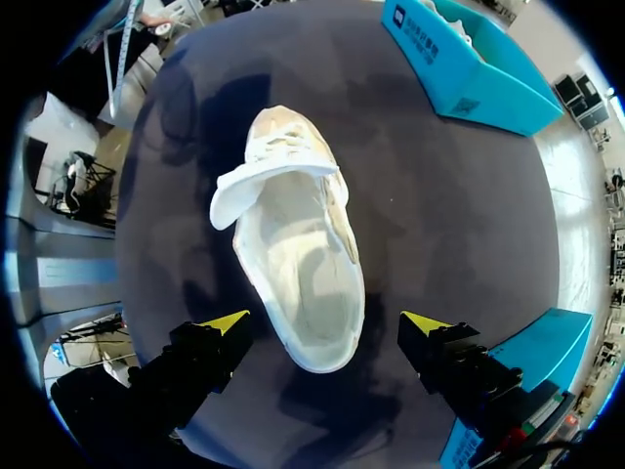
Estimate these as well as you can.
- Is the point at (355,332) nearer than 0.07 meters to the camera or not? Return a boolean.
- False
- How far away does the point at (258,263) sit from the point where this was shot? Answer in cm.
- 15.4 centimeters
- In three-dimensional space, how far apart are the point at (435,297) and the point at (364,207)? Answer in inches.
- 6.1 inches
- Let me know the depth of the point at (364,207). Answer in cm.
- 25.2 centimeters
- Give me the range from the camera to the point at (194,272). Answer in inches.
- 9.8 inches
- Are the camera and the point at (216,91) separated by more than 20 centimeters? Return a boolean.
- True
